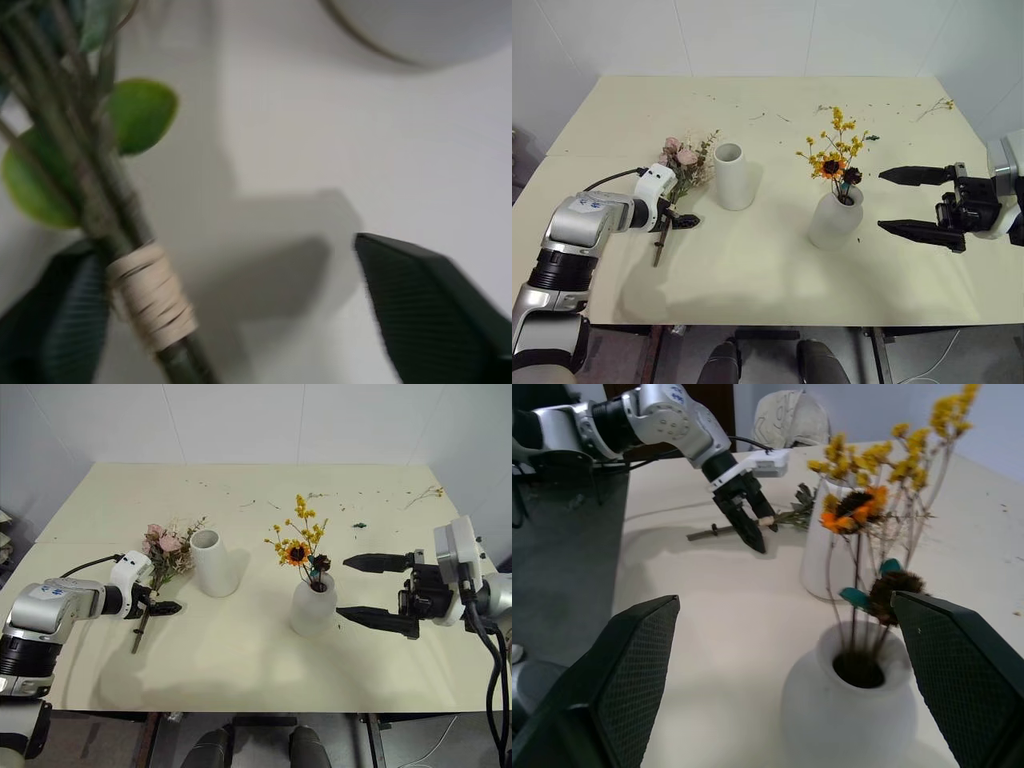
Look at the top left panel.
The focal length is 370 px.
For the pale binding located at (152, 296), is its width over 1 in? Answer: Nope
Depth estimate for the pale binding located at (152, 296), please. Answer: 8.3 cm
